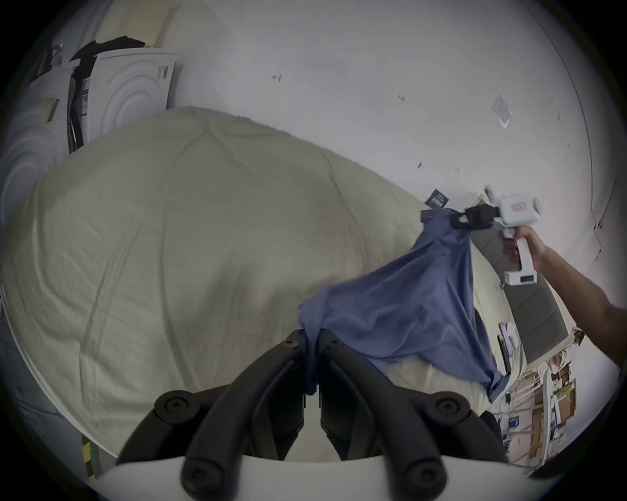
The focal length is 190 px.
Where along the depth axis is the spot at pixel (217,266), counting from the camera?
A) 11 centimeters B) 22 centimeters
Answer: B) 22 centimeters
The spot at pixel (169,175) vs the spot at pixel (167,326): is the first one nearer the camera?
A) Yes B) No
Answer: B) No
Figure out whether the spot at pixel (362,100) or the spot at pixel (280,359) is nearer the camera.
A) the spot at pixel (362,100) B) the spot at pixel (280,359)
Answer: B) the spot at pixel (280,359)
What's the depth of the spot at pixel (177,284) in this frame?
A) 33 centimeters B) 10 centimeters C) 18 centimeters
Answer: C) 18 centimeters
